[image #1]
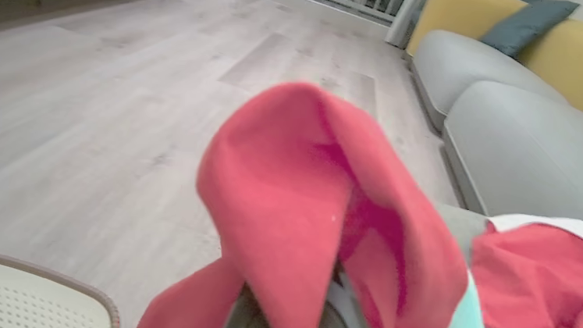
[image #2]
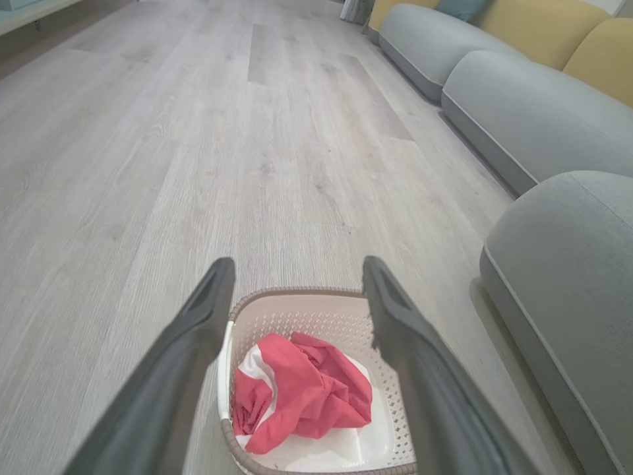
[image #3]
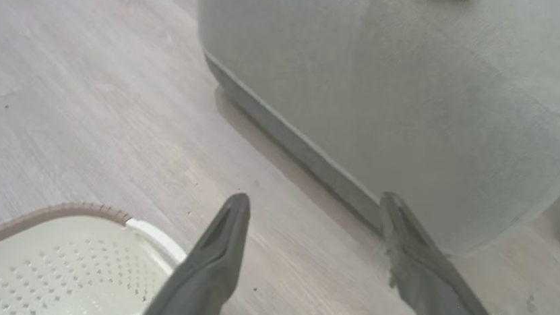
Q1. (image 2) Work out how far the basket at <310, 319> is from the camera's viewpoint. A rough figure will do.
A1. Around 0.5 m

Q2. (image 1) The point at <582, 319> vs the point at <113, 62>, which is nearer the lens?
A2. The point at <582, 319>

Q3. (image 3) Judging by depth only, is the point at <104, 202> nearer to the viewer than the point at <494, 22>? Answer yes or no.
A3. No

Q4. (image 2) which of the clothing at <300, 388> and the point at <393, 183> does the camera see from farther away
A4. The point at <393, 183>

